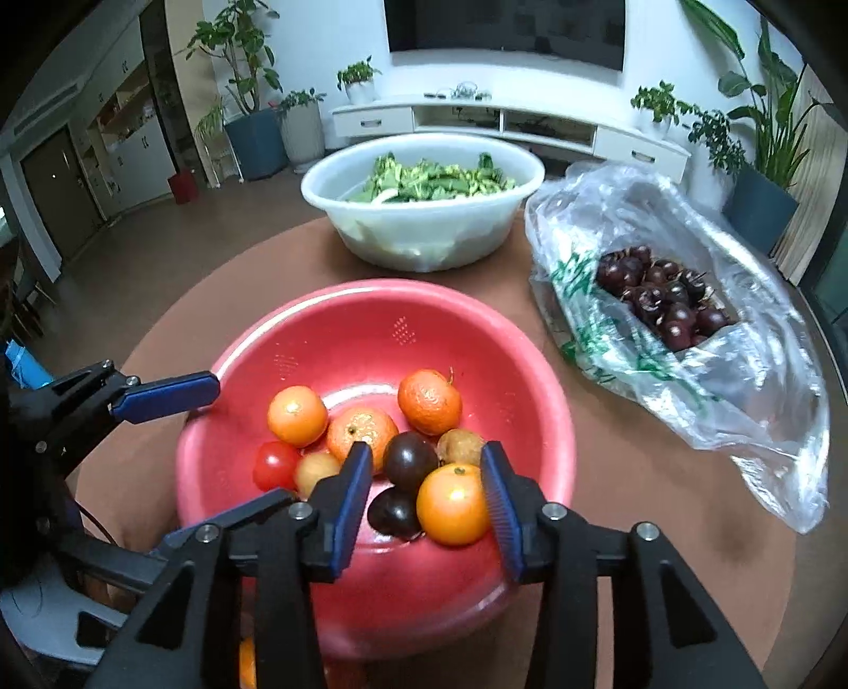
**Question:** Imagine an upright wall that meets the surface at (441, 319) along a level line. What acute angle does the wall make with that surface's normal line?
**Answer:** 67°

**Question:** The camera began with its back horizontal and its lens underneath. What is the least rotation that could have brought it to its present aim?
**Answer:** 40°

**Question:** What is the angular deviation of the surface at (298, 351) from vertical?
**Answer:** 22°

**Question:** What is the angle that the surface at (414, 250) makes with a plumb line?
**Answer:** 11°

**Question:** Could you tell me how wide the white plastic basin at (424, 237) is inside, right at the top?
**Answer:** 22.0 centimetres

